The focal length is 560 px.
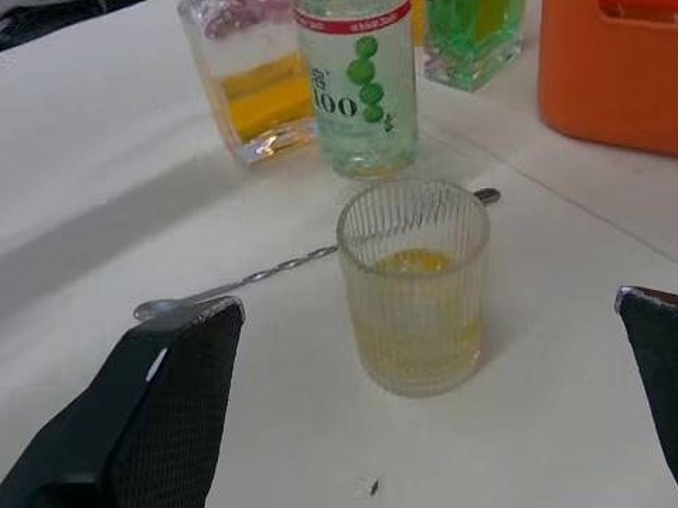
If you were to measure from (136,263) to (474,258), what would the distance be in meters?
0.248

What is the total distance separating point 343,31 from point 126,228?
0.683ft

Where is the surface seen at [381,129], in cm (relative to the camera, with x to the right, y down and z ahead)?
(3.0, -8.7, 39.0)

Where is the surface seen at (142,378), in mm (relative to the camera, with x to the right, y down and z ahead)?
(-23, 15, 67)

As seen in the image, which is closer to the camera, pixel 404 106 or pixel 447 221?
pixel 447 221

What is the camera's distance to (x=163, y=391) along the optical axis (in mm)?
68

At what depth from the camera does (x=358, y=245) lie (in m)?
0.267

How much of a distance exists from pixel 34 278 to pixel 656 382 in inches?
15.55

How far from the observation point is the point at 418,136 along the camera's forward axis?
459 millimetres

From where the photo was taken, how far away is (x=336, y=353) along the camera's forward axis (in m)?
0.317

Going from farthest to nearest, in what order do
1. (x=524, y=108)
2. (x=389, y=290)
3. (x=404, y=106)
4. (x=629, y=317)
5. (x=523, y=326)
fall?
1. (x=524, y=108)
2. (x=404, y=106)
3. (x=523, y=326)
4. (x=389, y=290)
5. (x=629, y=317)

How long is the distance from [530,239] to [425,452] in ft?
0.534

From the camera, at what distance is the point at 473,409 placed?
0.282m

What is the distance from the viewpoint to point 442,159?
43.2 centimetres

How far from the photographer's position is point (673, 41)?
1.124 feet

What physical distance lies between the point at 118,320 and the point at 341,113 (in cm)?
19.6

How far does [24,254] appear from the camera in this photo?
0.406 metres

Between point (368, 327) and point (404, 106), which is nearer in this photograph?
point (368, 327)

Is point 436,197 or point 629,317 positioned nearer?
point 629,317

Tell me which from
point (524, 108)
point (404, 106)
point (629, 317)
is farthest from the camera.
point (524, 108)

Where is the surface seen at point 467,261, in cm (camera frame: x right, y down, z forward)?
(5.4, 0.3, 23.1)

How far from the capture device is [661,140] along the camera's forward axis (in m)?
0.394

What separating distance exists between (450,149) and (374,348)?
220 millimetres
